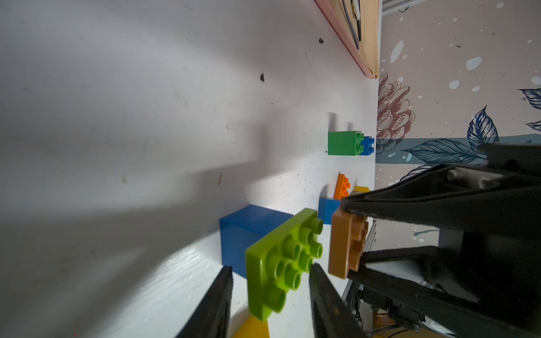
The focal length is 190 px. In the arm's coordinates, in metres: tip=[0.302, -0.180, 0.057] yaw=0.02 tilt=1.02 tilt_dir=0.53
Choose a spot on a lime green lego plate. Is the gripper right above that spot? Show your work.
Lime green lego plate: pixel (281, 264)
Where the gripper would land: (269, 272)
Offset right in the picture ≈ -0.001 m
Offset up in the picture ≈ 0.007 m
Picture right, in the arm's axes = (cos(yaw), sin(yaw)) = (cos(0.02), sin(0.02)) = (1.000, 0.020)
Picture up, in the arm's axes = (-sin(yaw), cos(yaw)) = (-0.020, 1.000)
Move = offset right · picture right + offset up · picture up = -0.001 · (1.000, 0.020) + 0.007 · (-0.020, 1.000) = (-0.001, 0.007) m
Target = tip + move = (0.302, -0.180) + (-0.001, 0.007) = (0.301, -0.173) m
Length of the move = √((-0.001)² + 0.007²) = 0.007 m
Lined up (within 0.02 m)? 0.007 < 0.02, so yes
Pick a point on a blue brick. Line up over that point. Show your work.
Blue brick: pixel (245, 231)
Where the gripper would land: (269, 272)
Offset right in the picture ≈ 0.007 m (measured in the arm's xy plane; from this camera angle, the point appears left of the landing spot)
Offset up in the picture ≈ 0.013 m
Picture right, in the arm's axes = (cos(yaw), sin(yaw)) = (cos(0.02), sin(0.02)) = (1.000, 0.020)
Picture up, in the arm's axes = (-sin(yaw), cos(yaw)) = (-0.020, 1.000)
Move = offset right · picture right + offset up · picture up = 0.007 · (1.000, 0.020) + 0.013 · (-0.020, 1.000) = (0.007, 0.013) m
Target = tip + move = (0.302, -0.180) + (0.007, 0.013) = (0.309, -0.167) m
Length of the move = √(0.007² + 0.013²) = 0.015 m
Lined up before moving (within 0.02 m)? 0.015 < 0.02, so yes
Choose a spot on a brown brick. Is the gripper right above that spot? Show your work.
Brown brick: pixel (347, 245)
Where the gripper would land: (269, 272)
Offset right in the picture ≈ 0.032 m
Offset up in the picture ≈ 0.008 m
Picture right, in the arm's axes = (cos(yaw), sin(yaw)) = (cos(0.02), sin(0.02)) = (1.000, 0.020)
Picture up, in the arm's axes = (-sin(yaw), cos(yaw)) = (-0.020, 1.000)
Move = offset right · picture right + offset up · picture up = 0.032 · (1.000, 0.020) + 0.008 · (-0.020, 1.000) = (0.032, 0.009) m
Target = tip + move = (0.302, -0.180) + (0.032, 0.009) = (0.334, -0.171) m
Length of the move = √(0.032² + 0.009²) = 0.033 m
Lined up (within 0.02 m)? 0.033 ≥ 0.02, so no
